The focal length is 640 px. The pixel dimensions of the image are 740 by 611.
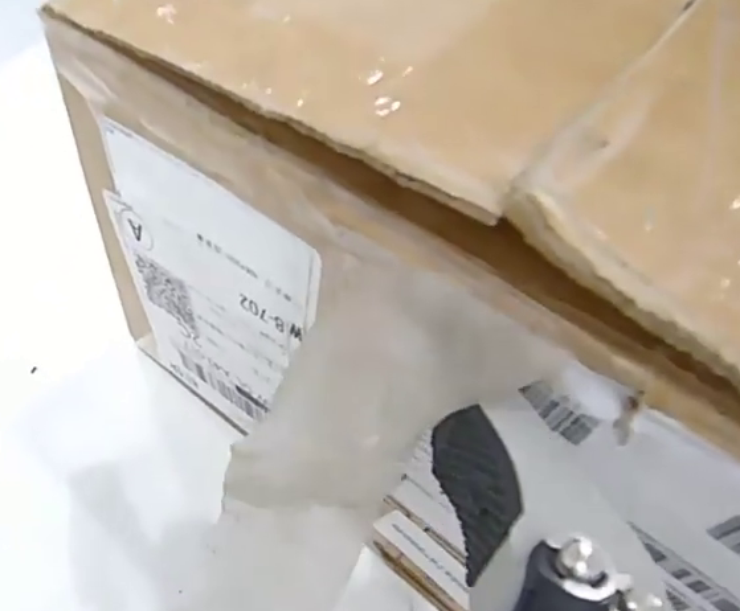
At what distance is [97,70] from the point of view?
0.15 metres

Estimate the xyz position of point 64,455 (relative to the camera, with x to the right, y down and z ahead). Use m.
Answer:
(-0.123, 0.062, 0.239)

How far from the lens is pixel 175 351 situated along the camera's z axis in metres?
0.24

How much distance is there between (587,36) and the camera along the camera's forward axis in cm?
14.8

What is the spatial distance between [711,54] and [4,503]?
25.8 centimetres

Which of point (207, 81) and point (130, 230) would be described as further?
point (130, 230)

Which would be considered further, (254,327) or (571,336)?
(254,327)

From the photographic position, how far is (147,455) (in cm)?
24.6

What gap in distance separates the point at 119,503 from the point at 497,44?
0.20m

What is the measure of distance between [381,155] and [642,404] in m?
0.06

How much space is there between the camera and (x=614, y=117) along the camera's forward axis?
133 mm

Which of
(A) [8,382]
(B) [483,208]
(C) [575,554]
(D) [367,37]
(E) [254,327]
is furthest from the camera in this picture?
(A) [8,382]

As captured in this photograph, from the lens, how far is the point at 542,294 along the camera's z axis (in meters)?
0.12

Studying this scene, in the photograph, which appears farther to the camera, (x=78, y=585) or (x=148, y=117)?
(x=78, y=585)

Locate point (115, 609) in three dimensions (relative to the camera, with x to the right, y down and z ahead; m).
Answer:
(-0.089, 0.111, 0.211)

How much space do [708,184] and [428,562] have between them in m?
0.15

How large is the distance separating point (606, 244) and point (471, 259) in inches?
0.82

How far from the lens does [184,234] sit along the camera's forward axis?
0.577 feet

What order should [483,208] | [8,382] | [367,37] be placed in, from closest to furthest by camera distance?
[483,208], [367,37], [8,382]

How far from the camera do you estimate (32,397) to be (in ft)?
0.82

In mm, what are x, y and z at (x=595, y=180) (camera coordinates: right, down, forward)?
(37, -21, 122)

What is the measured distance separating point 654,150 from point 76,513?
218mm

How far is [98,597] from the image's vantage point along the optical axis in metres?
0.21
